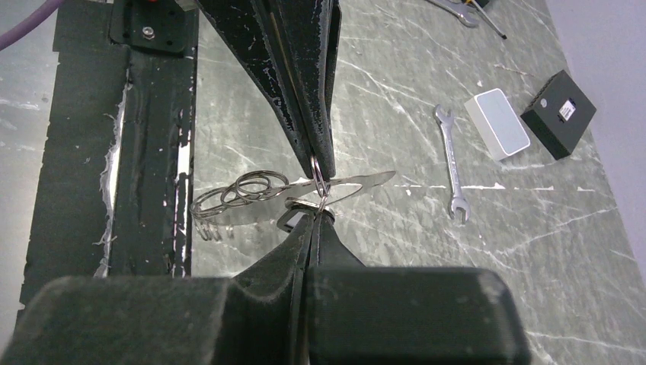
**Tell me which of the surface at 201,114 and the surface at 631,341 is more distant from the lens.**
The surface at 631,341, by depth.

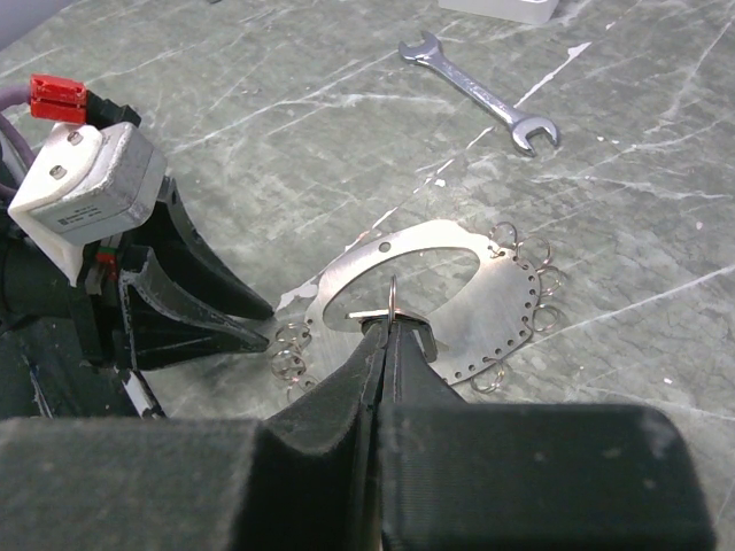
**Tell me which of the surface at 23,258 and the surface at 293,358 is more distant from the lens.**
The surface at 293,358, by depth.

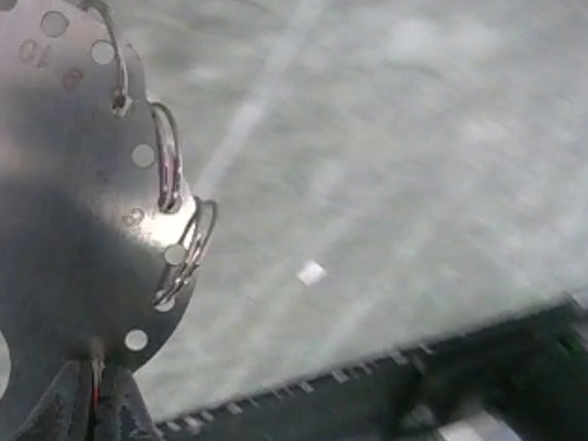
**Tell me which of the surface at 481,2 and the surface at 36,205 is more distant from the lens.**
The surface at 481,2, by depth.

